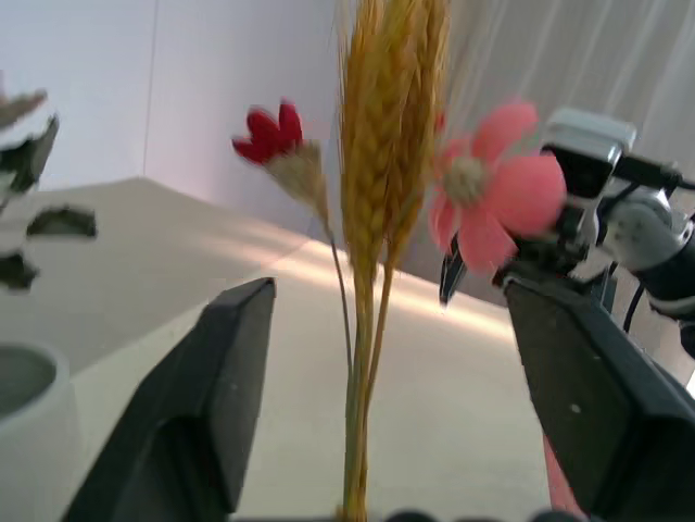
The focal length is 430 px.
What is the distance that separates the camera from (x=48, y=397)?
15.8 cm

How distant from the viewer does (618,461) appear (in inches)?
2.56

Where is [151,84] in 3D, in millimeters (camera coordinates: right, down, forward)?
(-374, -340, 815)

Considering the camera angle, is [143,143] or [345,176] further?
[143,143]

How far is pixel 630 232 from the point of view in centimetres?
31.9

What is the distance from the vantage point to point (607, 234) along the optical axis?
32.9 centimetres

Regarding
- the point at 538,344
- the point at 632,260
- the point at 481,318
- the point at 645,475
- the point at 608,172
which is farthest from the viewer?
the point at 481,318

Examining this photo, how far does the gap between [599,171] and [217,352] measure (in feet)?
0.808

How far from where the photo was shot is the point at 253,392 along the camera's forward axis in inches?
3.23

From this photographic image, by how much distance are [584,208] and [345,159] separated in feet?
0.669

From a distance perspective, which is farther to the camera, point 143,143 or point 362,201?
point 143,143

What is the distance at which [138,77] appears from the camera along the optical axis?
0.787 m

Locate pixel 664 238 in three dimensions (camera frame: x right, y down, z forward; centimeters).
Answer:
(23.4, -1.7, 31.2)

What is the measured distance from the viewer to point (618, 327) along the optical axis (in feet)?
0.235

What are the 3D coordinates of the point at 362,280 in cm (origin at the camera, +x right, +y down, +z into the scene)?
(0.4, 0.5, 11.2)

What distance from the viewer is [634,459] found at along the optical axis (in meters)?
0.064

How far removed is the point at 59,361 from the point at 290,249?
592mm

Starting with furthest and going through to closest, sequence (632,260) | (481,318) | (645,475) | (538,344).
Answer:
(481,318), (632,260), (538,344), (645,475)

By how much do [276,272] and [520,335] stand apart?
0.587 m

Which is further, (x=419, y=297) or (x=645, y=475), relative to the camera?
(x=419, y=297)

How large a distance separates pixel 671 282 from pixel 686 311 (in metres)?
0.029

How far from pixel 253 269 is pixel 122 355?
0.277 m

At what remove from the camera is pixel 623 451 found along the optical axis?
64 millimetres
